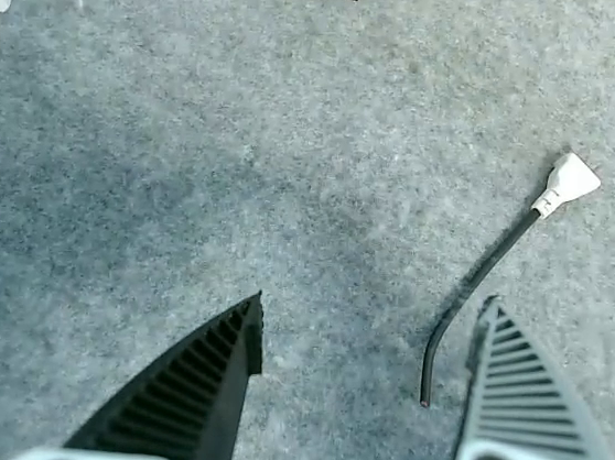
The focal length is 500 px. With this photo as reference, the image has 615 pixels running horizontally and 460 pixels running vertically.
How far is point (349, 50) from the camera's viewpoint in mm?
304

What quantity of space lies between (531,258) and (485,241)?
22mm

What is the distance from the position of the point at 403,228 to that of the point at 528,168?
0.07 metres

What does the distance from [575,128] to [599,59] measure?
0.06 m

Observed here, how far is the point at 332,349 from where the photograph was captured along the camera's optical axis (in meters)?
0.24

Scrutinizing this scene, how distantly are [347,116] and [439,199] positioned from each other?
7.2 centimetres

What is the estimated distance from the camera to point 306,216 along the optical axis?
0.902 ft

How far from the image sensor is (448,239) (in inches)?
10.25

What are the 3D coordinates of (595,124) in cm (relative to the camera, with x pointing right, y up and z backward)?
(16.0, 5.8, -28.4)

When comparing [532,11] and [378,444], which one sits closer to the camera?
[378,444]

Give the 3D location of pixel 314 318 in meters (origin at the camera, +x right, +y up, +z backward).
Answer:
(0.004, -0.045, -0.252)

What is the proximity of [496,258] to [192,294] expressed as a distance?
6.12 inches

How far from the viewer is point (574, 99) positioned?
29.6cm

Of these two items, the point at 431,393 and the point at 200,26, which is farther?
the point at 200,26

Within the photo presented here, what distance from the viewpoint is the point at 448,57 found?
12.12 inches

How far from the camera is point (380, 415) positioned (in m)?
0.22

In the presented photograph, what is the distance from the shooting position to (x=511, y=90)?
0.30 meters

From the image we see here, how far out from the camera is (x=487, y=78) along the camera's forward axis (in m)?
0.31

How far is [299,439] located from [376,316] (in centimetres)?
6.8

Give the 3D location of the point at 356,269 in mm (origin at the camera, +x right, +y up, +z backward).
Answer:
(26, -21, -261)
